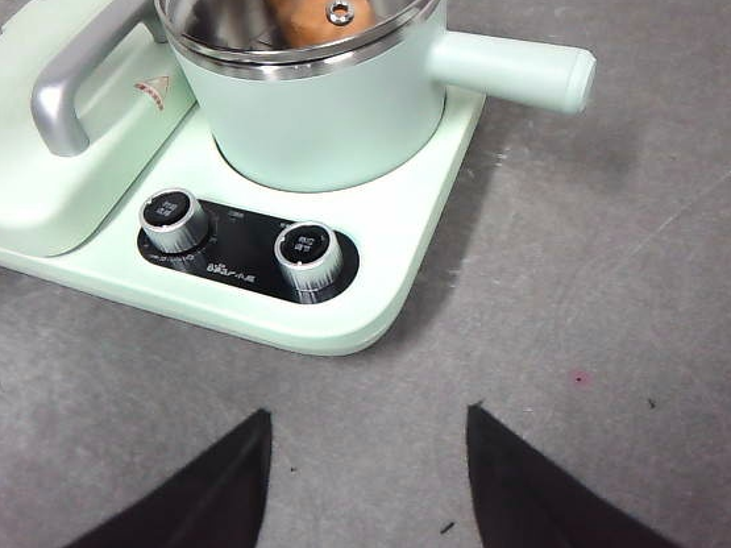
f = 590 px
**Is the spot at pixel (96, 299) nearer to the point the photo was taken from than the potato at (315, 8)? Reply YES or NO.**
NO

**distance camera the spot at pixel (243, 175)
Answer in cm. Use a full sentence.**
The camera is separated from the spot at pixel (243, 175) by 37 centimetres.

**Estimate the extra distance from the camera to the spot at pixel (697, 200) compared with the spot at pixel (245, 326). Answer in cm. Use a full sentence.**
Along the optical axis, the spot at pixel (697, 200) is offset behind the spot at pixel (245, 326) by 7 centimetres.

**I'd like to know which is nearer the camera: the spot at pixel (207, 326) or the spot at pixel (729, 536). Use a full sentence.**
Of the spot at pixel (207, 326) and the spot at pixel (729, 536), the shallower in depth is the spot at pixel (729, 536).

